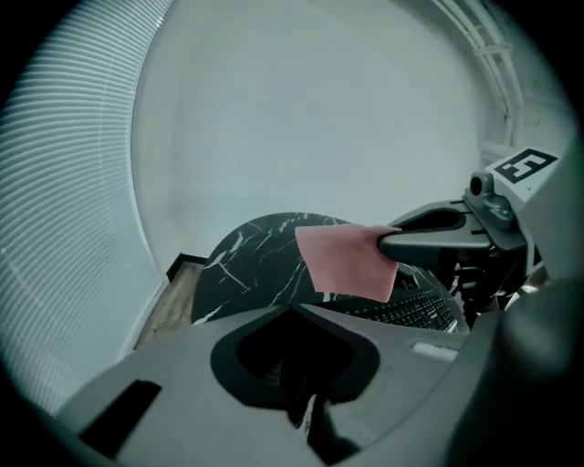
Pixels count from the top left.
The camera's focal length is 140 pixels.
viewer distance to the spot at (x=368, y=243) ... 13.6 centimetres
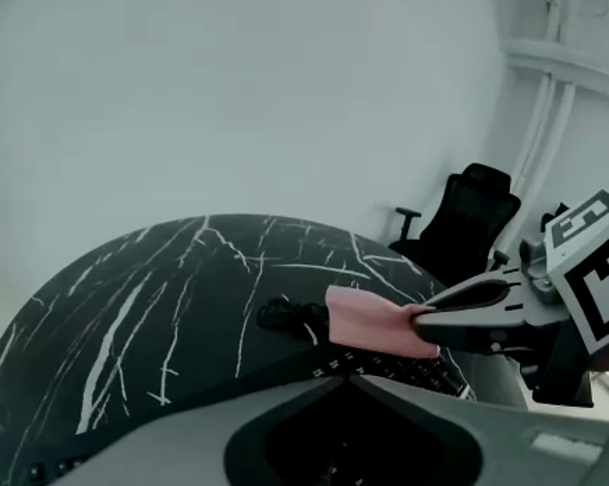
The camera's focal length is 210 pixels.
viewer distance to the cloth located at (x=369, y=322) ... 19.2 centimetres
